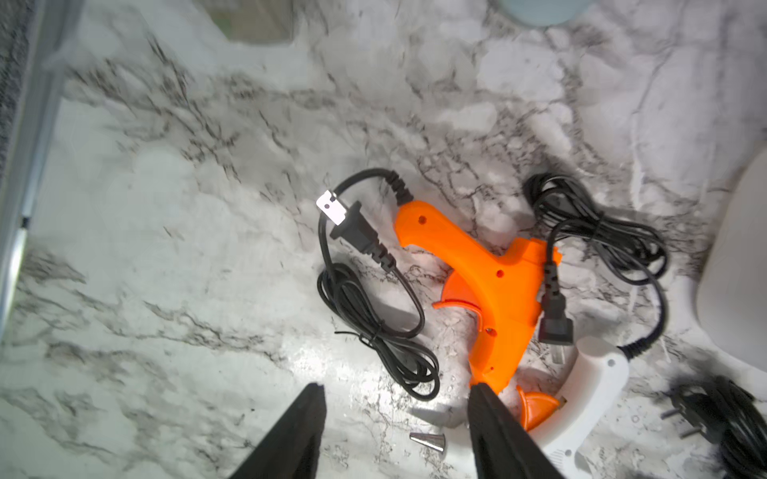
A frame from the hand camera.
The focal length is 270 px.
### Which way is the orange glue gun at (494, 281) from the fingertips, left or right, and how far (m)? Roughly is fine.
Right by 0.06 m.

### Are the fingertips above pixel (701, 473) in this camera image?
Yes.

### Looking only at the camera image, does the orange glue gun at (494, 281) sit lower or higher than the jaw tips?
Higher.

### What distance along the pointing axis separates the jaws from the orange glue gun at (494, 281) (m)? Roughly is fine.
Approximately 0.08 m.

